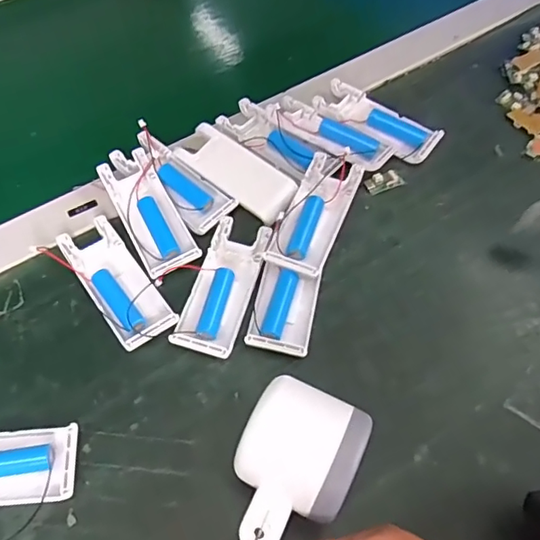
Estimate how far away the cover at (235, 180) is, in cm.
39.8
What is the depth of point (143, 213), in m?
0.37
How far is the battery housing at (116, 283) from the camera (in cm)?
34.9
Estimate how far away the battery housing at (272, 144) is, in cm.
41.9
